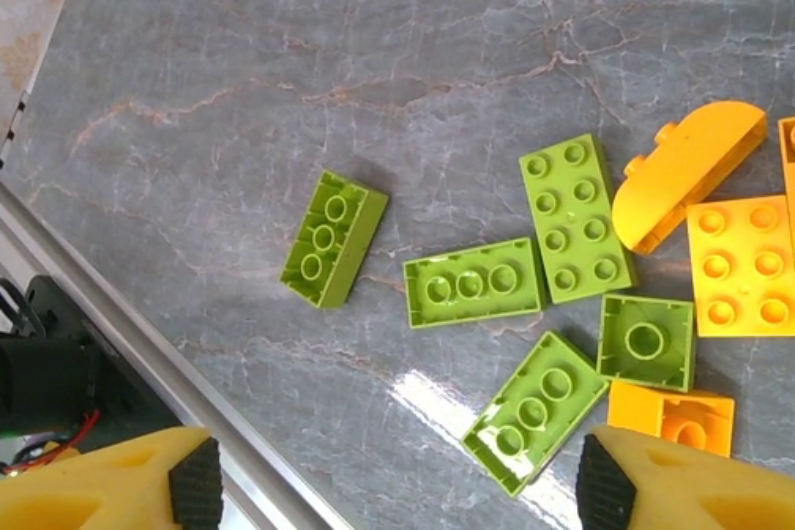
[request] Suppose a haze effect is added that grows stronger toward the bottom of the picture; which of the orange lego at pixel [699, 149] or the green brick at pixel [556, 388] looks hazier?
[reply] the green brick
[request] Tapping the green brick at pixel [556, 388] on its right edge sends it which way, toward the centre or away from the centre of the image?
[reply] toward the centre
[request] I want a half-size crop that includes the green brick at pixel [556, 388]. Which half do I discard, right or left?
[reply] left
